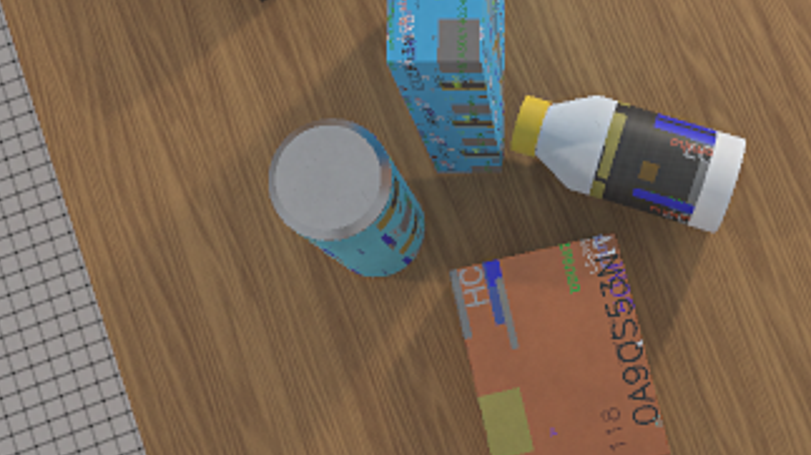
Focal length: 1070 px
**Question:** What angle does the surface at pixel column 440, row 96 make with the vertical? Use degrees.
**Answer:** 0

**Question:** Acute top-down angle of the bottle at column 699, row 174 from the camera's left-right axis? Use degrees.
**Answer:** 19

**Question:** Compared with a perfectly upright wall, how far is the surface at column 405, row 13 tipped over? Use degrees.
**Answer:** 90

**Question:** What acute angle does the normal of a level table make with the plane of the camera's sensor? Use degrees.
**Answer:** 78

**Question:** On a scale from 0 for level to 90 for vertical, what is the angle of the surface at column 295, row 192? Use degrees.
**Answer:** 1

